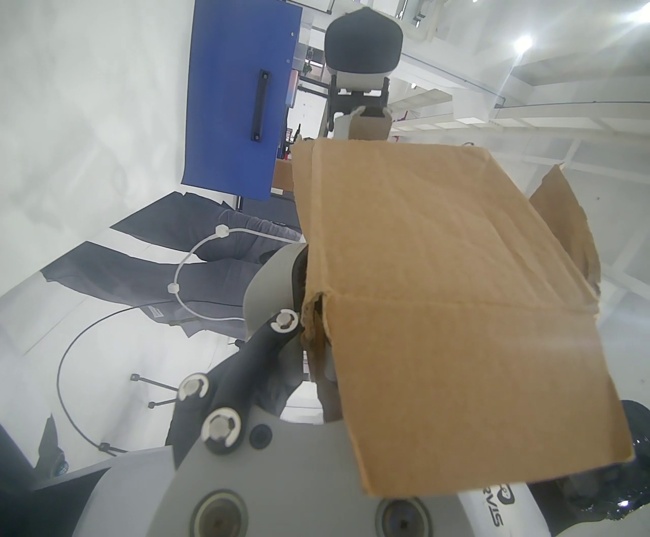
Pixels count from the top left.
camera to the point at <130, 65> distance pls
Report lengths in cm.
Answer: Depth: 26.6 cm.
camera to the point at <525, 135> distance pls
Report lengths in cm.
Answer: Depth: 540.8 cm.
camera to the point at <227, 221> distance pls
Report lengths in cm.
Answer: Depth: 84.5 cm.
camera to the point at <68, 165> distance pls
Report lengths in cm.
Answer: Depth: 21.4 cm.
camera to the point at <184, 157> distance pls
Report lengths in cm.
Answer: Depth: 49.1 cm.
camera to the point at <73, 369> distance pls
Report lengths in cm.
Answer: Depth: 118.6 cm.
